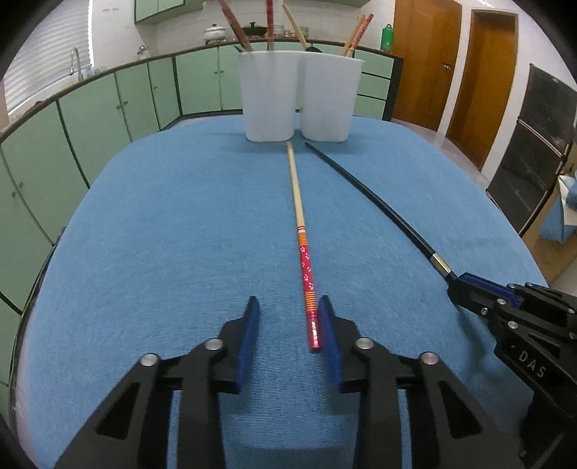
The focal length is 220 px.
point (141,215) depth:
0.177 m
point (311,62) depth:
0.184 m
point (340,75) depth:
0.196 m
